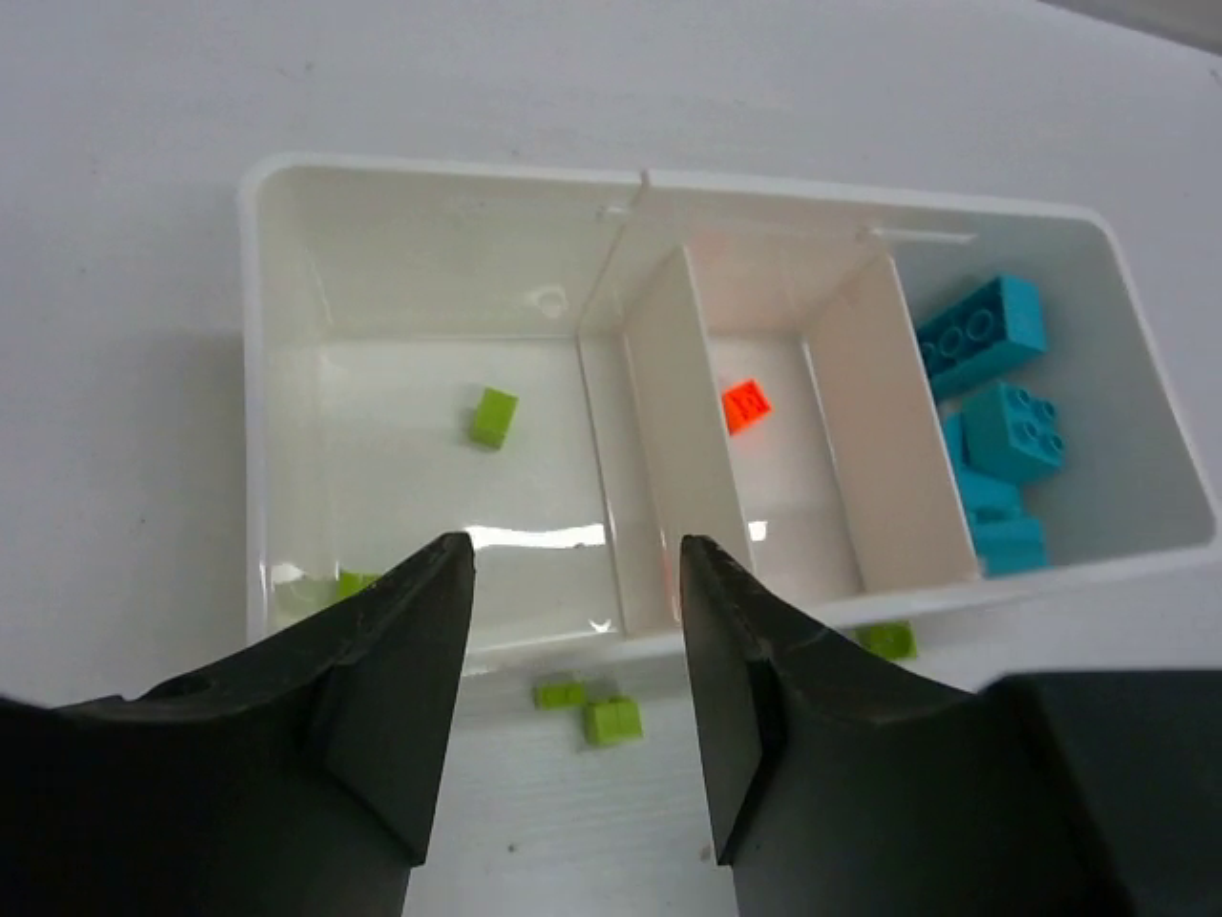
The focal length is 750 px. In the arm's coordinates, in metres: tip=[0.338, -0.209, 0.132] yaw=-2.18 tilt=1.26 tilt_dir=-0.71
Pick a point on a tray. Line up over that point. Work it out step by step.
Tray: at (440, 249)
Where the gripper would land: (493, 634)
Error right in the image ≈ -0.032 m
Error up in the image ≈ 0.113 m
Image right, in the arm's axes = (cos(yaw), sin(yaw)) = (cos(-2.18), sin(-2.18)) = (-0.572, -0.820)
Image up, in the arm's axes = (-sin(yaw), cos(yaw)) = (0.820, -0.572)
Move = error right * image right + error up * image up = -0.032 * (-0.572, -0.820) + 0.113 * (0.820, -0.572) = (0.111, -0.038) m
New position = tip + move = (0.338, -0.209) + (0.111, -0.038) = (0.449, -0.247) m
Length of the move = sqrt(0.111^2 + (-0.038)^2) = 0.117 m
Already lined up (within 0.02 m)? 0.117 >= 0.02, so no
